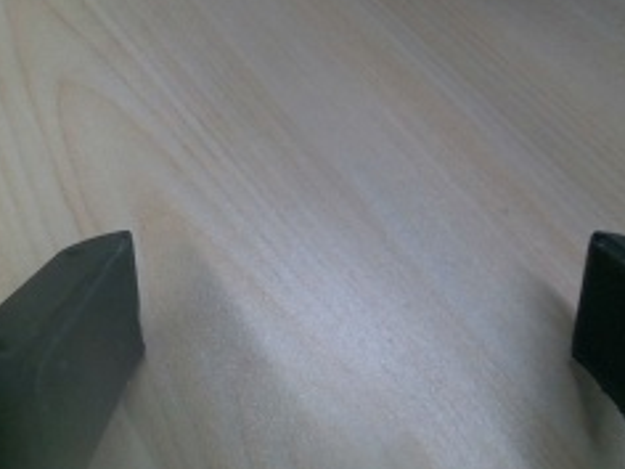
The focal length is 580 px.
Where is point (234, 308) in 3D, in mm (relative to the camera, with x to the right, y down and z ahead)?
(-15, 14, 107)

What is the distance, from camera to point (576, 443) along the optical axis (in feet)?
0.312

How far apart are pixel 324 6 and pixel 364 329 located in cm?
8.6

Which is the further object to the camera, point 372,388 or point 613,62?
point 613,62

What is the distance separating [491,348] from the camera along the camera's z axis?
0.338ft

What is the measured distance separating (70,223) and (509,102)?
0.099 meters

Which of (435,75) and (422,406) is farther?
(435,75)

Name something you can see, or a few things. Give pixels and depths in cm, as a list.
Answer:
- table [342,115]: 12.9 cm

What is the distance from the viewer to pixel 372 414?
9.8cm

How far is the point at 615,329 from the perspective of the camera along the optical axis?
8.1 centimetres

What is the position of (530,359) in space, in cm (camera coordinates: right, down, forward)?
(3.9, 2.2, 10.2)

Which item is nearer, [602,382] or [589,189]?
[602,382]

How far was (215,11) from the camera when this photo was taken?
5.75 inches

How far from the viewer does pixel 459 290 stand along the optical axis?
0.109 metres

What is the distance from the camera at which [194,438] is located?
96 mm

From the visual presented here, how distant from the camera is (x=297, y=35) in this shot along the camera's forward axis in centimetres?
14.2
